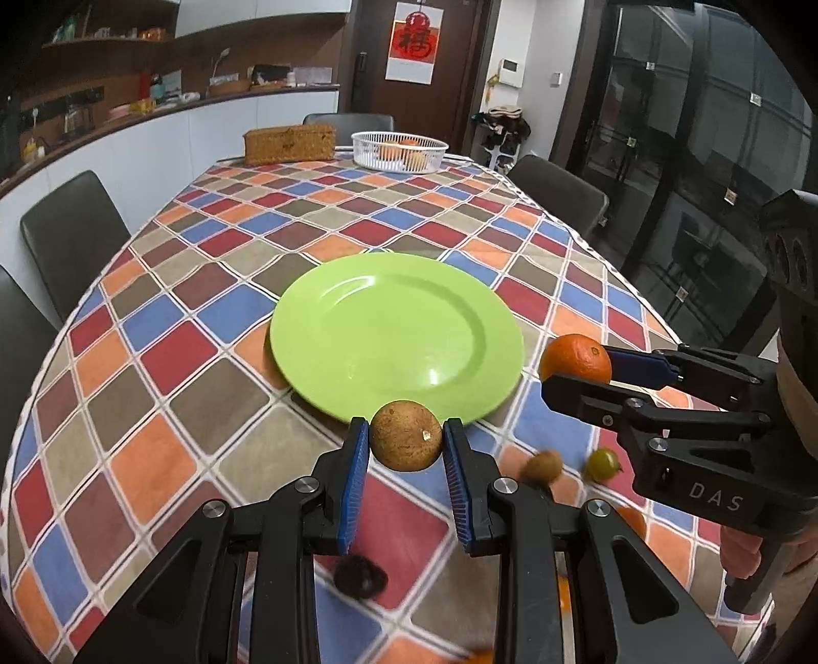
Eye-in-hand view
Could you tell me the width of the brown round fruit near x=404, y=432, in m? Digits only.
0.027
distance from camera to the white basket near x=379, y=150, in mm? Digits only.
670
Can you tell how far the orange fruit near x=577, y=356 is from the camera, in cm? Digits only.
13.4
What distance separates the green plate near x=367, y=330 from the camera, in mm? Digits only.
277
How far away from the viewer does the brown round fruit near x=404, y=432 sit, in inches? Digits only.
4.2
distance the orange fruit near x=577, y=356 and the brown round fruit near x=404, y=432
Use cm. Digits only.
9.0
